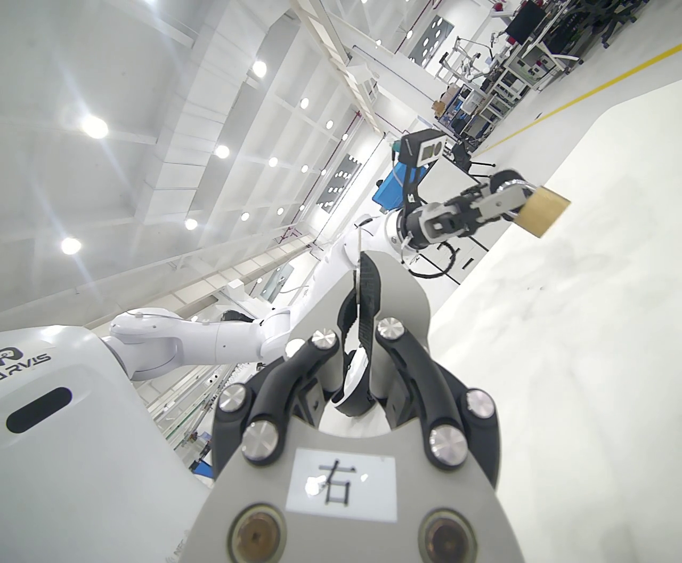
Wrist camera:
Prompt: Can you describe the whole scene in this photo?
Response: A gripper with grey and black fingers fills the foreground, with a white robot body and arm on the left and a second gripper holding a tan block. A broad white surface is on the right. Behind them is a large white hall with ceiling lights, equipment and a yellow floor line, all seen at a tilt.

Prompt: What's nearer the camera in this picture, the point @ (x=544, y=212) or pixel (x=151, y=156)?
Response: point @ (x=544, y=212)

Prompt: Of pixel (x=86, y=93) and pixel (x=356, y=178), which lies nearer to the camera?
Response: pixel (x=86, y=93)

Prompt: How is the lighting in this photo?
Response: Bright, with glare around the ceiling lights

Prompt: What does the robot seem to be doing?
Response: Holding up a tan block with its other gripper

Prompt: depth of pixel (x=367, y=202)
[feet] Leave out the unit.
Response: 19.8

